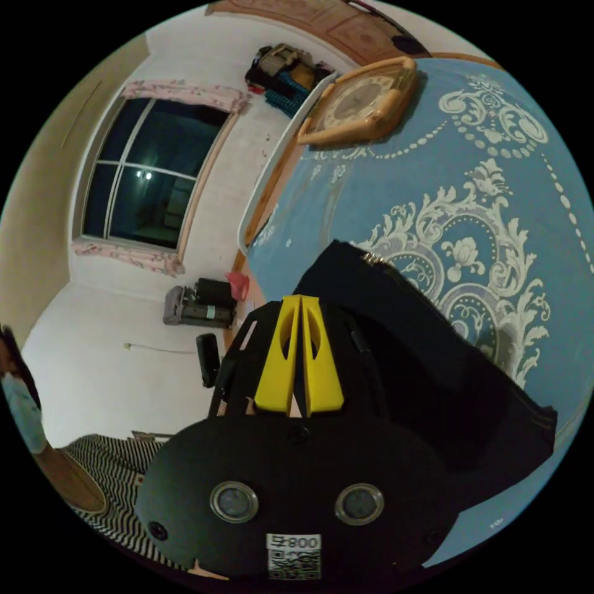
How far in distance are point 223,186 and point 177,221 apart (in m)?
0.93

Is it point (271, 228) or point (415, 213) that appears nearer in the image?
point (415, 213)

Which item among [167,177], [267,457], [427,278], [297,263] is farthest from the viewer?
[167,177]

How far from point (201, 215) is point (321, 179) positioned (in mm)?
2414

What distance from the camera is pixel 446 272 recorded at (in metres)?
0.16

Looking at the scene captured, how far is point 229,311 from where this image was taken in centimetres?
258.5

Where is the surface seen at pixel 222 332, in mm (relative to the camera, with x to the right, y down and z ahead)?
(-1281, 453, 2724)

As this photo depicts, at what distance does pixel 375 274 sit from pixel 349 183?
0.23 metres

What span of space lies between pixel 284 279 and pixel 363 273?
0.25 metres

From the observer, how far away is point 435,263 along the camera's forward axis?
17.0 centimetres

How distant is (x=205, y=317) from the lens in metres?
2.44

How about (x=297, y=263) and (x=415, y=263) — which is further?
(x=297, y=263)

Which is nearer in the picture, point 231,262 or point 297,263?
point 297,263

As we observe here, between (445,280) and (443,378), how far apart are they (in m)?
0.11

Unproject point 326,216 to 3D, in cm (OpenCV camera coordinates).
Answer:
(5.7, -18.6, 34.0)

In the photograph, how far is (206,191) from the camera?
1898 mm

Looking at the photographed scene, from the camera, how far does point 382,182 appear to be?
9.28 inches

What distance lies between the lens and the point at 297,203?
0.44 metres

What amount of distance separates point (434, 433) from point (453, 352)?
3.36 inches

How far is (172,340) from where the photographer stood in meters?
2.07

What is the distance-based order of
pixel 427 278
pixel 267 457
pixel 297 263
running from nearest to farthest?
1. pixel 267 457
2. pixel 427 278
3. pixel 297 263

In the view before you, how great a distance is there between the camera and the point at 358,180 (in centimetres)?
27.8

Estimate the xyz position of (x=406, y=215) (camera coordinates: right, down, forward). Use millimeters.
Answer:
(152, -128, 203)
